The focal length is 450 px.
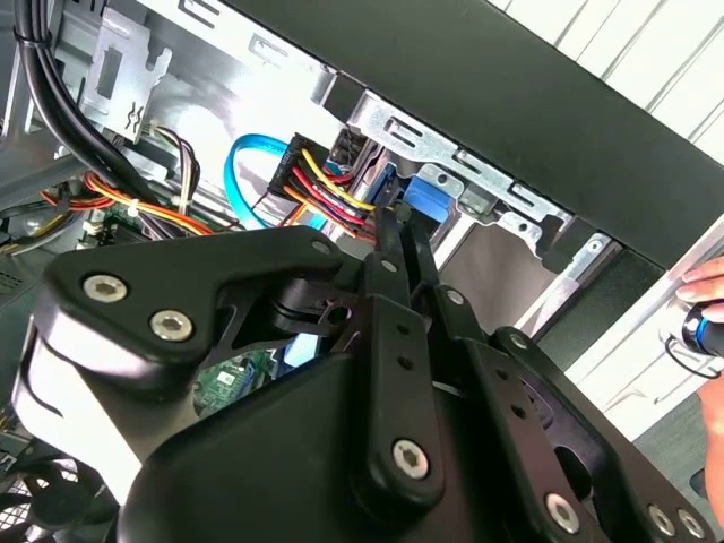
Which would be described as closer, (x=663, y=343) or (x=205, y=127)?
(x=205, y=127)

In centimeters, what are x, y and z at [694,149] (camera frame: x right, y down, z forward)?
(10.1, -3.6, 13.4)

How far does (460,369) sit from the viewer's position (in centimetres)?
10.0

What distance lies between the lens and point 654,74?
0.284 meters

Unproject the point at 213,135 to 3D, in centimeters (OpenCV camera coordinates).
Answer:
(-10.2, -9.3, 30.9)

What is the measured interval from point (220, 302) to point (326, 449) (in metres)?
0.037

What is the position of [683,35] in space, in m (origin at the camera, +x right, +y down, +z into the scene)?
(0.199, -0.144, 0.273)

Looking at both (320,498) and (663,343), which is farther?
(663,343)

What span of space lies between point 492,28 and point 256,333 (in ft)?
0.339

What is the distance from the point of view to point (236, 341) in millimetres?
108

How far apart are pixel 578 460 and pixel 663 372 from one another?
1.209 ft

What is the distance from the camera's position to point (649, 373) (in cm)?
39.0

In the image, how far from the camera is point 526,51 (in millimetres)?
124

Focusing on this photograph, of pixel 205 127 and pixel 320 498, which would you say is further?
pixel 205 127

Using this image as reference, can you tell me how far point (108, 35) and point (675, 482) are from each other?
210.2cm

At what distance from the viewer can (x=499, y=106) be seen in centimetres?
13.1

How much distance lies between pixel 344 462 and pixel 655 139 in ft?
0.431

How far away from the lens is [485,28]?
12.2 cm

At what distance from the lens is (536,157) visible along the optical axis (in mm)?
137

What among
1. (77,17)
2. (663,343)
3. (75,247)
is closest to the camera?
(77,17)

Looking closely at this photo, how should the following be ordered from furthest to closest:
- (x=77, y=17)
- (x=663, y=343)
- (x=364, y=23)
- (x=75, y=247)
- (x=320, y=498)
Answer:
1. (x=663, y=343)
2. (x=75, y=247)
3. (x=77, y=17)
4. (x=364, y=23)
5. (x=320, y=498)

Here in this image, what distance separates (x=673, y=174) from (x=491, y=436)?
4.37 inches

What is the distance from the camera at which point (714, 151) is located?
30.3 cm
